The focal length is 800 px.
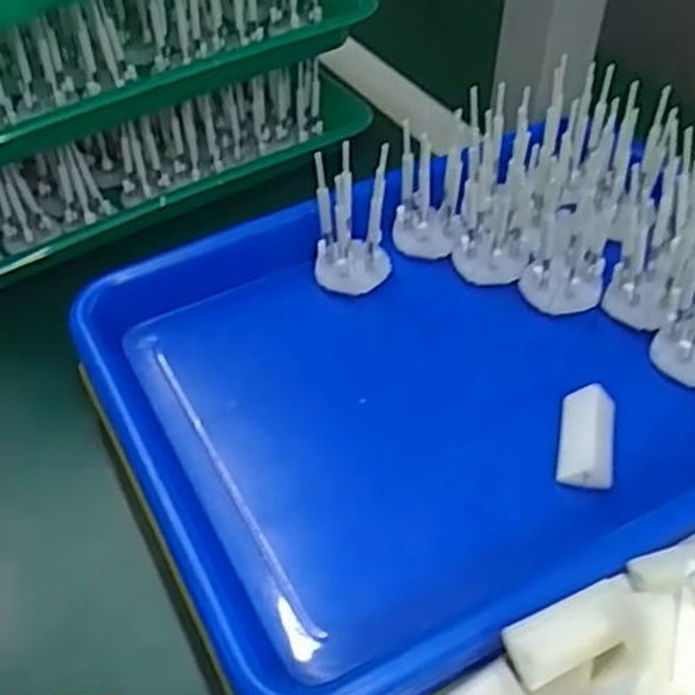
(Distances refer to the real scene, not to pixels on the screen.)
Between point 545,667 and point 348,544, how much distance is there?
0.323 feet

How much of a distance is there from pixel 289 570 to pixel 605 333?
19.6 centimetres

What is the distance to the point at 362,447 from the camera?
364mm

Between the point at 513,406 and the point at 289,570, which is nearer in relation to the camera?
the point at 289,570

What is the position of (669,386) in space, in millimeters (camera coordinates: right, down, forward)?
(147, 19, 378)

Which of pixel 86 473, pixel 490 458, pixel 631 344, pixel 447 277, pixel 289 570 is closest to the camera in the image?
pixel 289 570

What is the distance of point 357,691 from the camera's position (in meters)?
0.262

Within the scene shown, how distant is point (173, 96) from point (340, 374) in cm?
22.0

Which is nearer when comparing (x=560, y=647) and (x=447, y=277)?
(x=560, y=647)

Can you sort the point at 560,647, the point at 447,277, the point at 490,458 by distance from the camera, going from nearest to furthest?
1. the point at 560,647
2. the point at 490,458
3. the point at 447,277

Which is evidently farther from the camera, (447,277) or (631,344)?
(447,277)

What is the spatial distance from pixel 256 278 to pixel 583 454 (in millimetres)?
192

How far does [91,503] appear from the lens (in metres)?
0.660

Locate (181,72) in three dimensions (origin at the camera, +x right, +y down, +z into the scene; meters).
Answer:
(-0.098, -0.162, 0.480)

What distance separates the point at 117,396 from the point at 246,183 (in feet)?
0.781

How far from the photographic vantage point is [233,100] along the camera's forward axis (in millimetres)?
569

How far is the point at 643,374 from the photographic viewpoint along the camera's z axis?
382mm

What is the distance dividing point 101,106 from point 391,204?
17.7 cm

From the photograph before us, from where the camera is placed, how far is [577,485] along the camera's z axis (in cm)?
34.1

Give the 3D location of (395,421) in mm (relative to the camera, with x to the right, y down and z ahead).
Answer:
(22, 35, 371)

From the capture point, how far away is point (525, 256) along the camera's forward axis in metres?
0.426

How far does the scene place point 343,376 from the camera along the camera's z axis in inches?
15.31

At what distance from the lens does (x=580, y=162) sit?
45.3 centimetres
